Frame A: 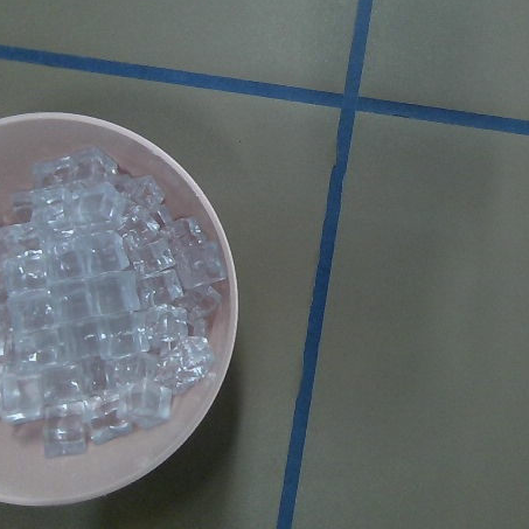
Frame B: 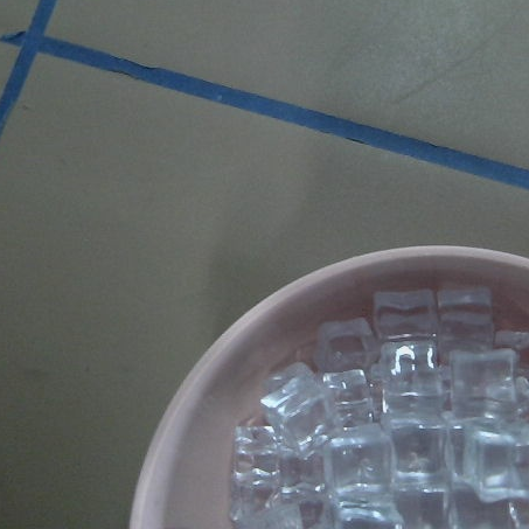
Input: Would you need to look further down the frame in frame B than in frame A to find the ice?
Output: no
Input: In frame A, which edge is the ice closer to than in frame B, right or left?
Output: left
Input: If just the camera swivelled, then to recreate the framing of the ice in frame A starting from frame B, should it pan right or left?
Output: right
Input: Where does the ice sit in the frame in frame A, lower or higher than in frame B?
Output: lower
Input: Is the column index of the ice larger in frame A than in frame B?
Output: no
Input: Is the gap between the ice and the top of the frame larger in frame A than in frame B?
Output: yes
